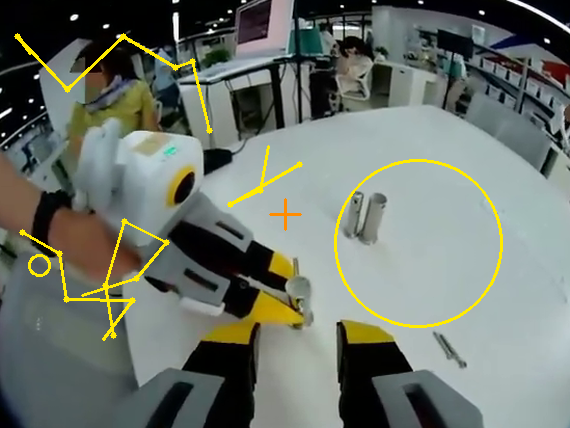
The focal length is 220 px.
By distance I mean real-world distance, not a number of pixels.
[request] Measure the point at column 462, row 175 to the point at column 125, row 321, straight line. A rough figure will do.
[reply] Around 65 cm.
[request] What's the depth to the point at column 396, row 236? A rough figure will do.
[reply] Around 26 cm.
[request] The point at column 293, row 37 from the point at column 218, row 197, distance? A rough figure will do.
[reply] Around 171 cm.
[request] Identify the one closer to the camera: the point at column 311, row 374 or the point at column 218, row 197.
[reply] The point at column 311, row 374.
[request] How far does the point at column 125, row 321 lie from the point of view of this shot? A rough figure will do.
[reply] Around 20 cm.
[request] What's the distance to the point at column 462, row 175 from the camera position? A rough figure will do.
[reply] Around 35 cm.
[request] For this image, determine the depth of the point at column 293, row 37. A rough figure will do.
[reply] Around 134 cm.
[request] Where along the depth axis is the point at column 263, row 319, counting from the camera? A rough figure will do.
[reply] Around 15 cm.
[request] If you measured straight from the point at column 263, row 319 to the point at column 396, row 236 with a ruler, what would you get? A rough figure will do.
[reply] Around 20 cm.
